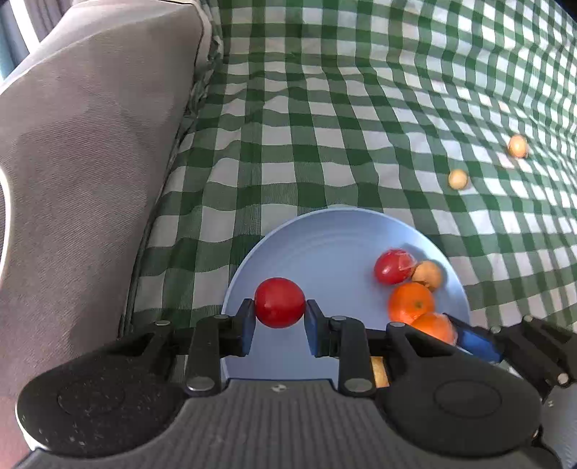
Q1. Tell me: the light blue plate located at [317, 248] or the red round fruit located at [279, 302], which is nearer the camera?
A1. red round fruit

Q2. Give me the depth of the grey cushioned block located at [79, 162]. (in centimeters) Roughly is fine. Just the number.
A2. 12

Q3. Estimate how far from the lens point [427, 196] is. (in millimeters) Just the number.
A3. 255

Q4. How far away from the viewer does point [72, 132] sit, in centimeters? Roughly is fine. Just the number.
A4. 11

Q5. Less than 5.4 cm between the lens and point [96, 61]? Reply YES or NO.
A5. NO

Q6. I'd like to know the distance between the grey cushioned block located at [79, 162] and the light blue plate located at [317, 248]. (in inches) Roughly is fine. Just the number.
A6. 7

